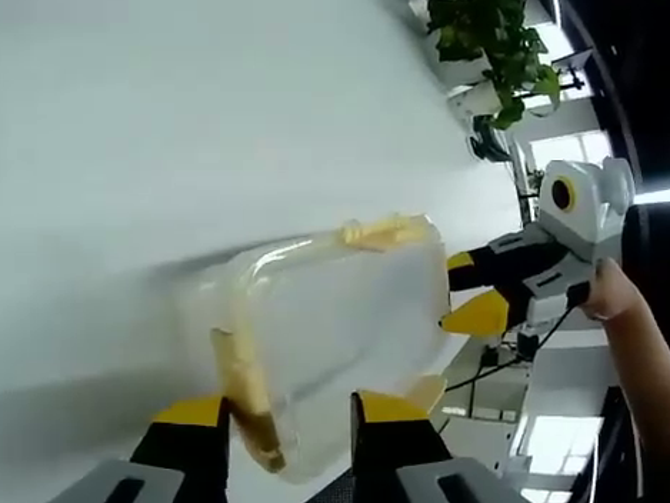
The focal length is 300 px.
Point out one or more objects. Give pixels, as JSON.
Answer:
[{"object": "potted plant", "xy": [493, 12]}, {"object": "clear plastic container", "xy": [333, 323]}]

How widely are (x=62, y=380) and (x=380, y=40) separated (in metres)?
0.49

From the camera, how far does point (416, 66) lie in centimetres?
44.2

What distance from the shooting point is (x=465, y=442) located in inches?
83.61

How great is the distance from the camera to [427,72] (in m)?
0.48

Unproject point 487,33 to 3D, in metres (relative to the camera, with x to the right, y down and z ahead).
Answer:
(0.309, -0.417, 0.416)

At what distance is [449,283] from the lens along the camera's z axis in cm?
24.6

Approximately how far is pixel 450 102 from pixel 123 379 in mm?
685

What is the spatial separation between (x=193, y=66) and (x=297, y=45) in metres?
0.12

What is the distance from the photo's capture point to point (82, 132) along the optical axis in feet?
0.34

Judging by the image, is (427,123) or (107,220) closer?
(107,220)

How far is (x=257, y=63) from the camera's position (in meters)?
0.19

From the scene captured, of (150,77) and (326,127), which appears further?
(326,127)

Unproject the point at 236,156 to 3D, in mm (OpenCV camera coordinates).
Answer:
(-61, -60, 176)

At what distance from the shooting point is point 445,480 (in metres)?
0.05

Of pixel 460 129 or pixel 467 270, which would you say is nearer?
pixel 467 270

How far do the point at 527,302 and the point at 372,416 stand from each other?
0.16 meters

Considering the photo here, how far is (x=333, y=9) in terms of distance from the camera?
0.28 m
